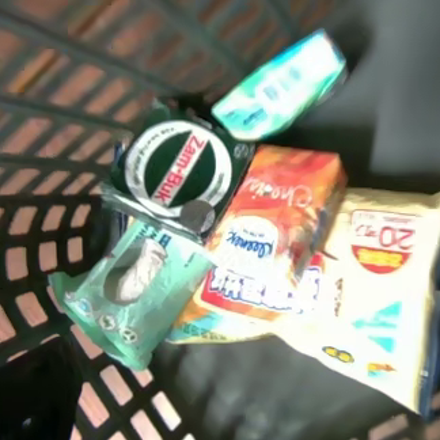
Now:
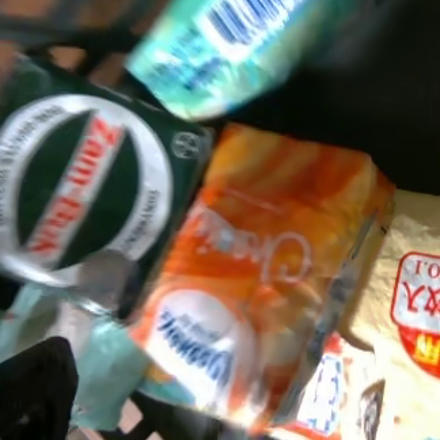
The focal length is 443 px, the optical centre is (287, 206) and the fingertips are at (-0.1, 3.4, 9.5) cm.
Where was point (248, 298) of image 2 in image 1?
[280, 215]
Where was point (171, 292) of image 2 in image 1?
[235, 219]
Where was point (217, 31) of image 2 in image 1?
[265, 97]
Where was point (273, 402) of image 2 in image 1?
[295, 261]
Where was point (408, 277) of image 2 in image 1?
[355, 220]
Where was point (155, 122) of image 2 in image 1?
[223, 140]
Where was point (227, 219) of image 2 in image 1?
[267, 182]
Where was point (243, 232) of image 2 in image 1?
[277, 186]
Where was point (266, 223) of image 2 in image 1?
[289, 181]
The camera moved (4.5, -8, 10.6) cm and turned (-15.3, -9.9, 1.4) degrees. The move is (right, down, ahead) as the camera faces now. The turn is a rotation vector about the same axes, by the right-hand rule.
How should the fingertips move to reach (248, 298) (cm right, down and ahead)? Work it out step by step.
Same point in image 1: (280, 215)
Lens distortion: small
Corrected for the turn = (280, 215) rotated by (15.3, 9.9, -1.4) degrees = (357, 93)
Disparity in y = 93 - 298 = -205 px
Pixels from centre = 93 - 206 = -113 px
Depth = (focal length * move down - pixels from centre * move ahead) / disparity = (443 * (-8) - (-113) * 10.6) / (-205) = (-3544 - (-1197.8)) / (-205) = -2346.2 / (-205) = 11.4 cm
Right of the camera = (x - centre x) * depth / focal length = (248 - 287) * 11.4 / 443 = -1.0 cm
Down from the camera = (y - centre y) * depth / focal length = (298 - 206) * 11.4 / 443 = 2.4 cm
Offset = (right, down, depth) - fingertips = (-1.0, 2.4, 11.4) - (-0.1, 3.4, 9.5) = (-0.9, -1.0, 1.9) cm
Between the fingers? no
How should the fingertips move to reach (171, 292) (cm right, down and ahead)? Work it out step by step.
Same point in image 1: (235, 219)
Lens distortion: small
Corrected for the turn = (235, 219) rotated by (15.3, 9.9, -1.4) degrees = (311, 99)
Disparity in y = 99 - 292 = -193 px
Pixels from centre = 99 - 206 = -107 px
Depth = (focal length * move down - pixels from centre * move ahead) / disparity = (443 * (-8) - (-107) * 10.6) / (-193) = (-3544 - (-1134.2)) / (-193) = -2409.8 / (-193) = 12.5 cm
Right of the camera = (x - centre x) * depth / focal length = (171 - 287) * 12.5 / 443 = -3.3 cm
Down from the camera = (y - centre y) * depth / focal length = (292 - 206) * 12.5 / 443 = 2.4 cm
Offset = (right, down, depth) - fingertips = (-3.3, 2.4, 12.5) - (-0.1, 3.4, 9.5) = (-3.2, -1.0, 3.0) cm
Between the fingers? no
